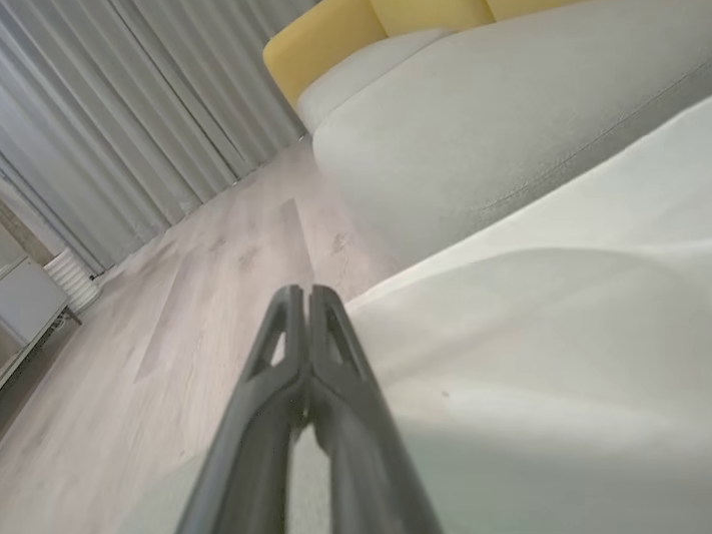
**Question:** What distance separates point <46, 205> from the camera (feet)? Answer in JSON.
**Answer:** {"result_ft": 11.0}

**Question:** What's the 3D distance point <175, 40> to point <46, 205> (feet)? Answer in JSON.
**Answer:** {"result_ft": 5.0}

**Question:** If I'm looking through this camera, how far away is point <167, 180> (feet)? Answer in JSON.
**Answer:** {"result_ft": 11.3}

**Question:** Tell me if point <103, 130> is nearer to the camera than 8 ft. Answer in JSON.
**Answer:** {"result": false}

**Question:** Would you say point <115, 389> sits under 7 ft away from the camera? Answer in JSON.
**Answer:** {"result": true}

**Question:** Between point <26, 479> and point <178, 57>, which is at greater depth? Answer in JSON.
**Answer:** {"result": "point <178, 57>"}

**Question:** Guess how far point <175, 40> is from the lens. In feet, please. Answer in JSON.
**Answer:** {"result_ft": 10.3}

